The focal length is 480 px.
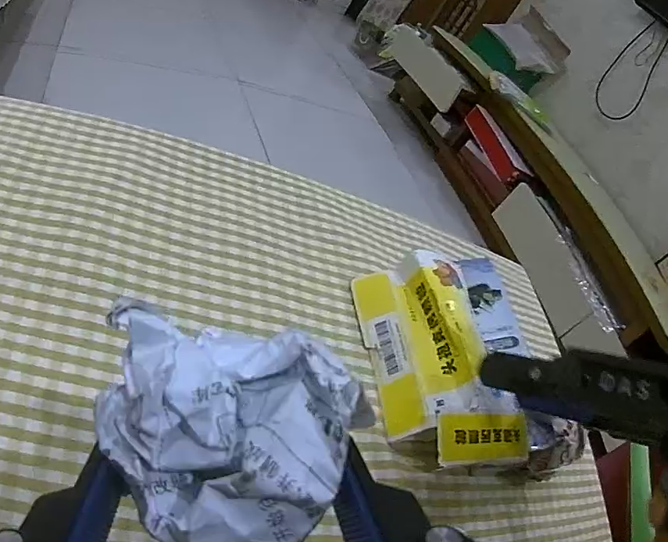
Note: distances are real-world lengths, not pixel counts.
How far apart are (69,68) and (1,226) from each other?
115.1cm

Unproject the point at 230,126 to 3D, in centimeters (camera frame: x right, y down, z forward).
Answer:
(-26.6, -39.5, 124.2)

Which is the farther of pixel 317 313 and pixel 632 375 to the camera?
pixel 317 313

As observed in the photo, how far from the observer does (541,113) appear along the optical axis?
1607mm

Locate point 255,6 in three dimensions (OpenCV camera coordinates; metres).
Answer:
(-0.320, -1.343, 2.147)

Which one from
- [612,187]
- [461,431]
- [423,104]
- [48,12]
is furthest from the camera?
[423,104]

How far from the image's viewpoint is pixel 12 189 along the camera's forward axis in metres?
0.230

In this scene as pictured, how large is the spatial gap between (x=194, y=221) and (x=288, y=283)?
7.0cm

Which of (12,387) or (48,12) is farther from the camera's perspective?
(48,12)

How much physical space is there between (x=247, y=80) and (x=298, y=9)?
1285 millimetres

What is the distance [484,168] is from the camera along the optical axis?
1.586 meters

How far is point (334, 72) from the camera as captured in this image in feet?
6.384

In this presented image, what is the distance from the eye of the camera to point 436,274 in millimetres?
310

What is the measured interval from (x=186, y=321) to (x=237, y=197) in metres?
0.118

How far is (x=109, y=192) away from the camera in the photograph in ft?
0.872

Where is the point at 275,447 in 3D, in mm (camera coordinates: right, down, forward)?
(-11, 35, 91)

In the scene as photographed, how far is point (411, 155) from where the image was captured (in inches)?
68.28

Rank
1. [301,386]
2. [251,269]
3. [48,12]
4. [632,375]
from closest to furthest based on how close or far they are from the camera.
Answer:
[301,386] < [632,375] < [251,269] < [48,12]

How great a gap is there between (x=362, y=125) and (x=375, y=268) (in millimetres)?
1440

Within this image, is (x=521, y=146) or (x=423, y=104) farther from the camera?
(x=423, y=104)

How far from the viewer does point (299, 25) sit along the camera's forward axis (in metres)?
2.232

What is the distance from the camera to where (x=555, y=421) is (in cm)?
26.0

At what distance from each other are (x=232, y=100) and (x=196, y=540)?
4.623 ft
